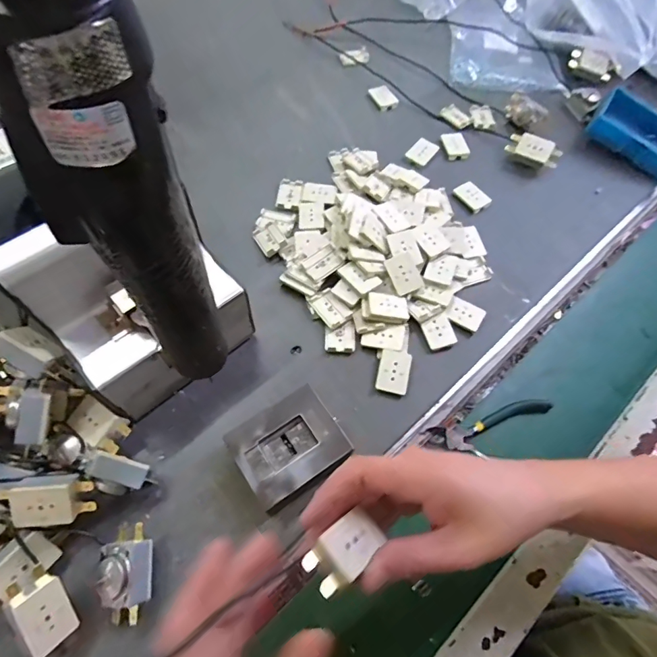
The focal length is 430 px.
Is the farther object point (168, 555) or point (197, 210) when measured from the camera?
point (197, 210)

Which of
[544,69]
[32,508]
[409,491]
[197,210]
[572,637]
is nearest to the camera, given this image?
[409,491]

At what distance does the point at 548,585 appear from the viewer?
347 millimetres

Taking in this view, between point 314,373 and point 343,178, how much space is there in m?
0.226

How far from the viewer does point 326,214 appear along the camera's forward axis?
45.0 cm

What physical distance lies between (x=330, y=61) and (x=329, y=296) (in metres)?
0.362

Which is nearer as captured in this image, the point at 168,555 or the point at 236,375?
the point at 168,555

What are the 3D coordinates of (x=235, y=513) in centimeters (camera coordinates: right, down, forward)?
(-7.1, 14.1, 32.6)

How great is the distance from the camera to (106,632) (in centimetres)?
28.4

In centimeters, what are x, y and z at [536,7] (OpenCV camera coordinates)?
(28.4, -43.7, 58.5)

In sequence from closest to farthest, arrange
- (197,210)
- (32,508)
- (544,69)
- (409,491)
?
(409,491)
(32,508)
(197,210)
(544,69)

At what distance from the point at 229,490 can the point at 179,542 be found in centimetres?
4.9

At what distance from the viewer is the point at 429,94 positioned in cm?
55.6

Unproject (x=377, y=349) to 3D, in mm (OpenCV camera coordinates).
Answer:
(45, 19, 391)

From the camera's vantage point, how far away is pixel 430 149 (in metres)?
0.504

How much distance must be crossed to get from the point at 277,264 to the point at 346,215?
85mm

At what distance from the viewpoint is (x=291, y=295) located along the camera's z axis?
0.418m

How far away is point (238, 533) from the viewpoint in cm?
31.9

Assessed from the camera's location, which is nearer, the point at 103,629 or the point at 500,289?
the point at 103,629

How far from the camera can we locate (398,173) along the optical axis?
484 mm

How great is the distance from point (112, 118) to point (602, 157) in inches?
23.22

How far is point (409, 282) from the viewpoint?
40.7cm

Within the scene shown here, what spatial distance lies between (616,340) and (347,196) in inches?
12.74
